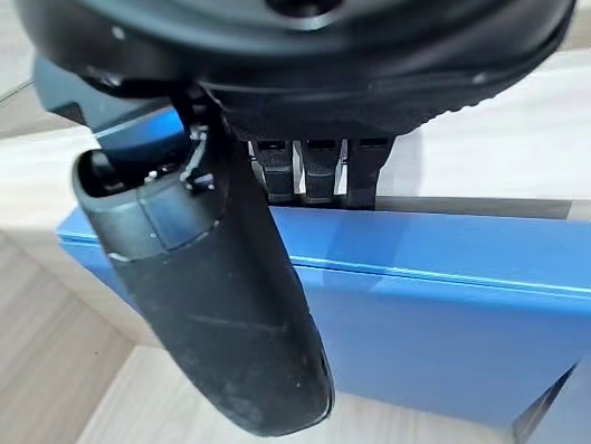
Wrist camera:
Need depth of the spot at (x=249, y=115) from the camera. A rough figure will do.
67 mm

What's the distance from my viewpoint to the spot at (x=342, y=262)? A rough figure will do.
146 mm

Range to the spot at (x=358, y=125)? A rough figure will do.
76 mm

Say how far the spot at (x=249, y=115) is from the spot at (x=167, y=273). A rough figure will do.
34 mm

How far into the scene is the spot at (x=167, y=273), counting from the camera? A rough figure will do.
60 mm

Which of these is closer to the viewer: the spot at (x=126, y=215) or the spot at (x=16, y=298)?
the spot at (x=126, y=215)

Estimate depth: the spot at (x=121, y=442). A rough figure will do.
393 mm

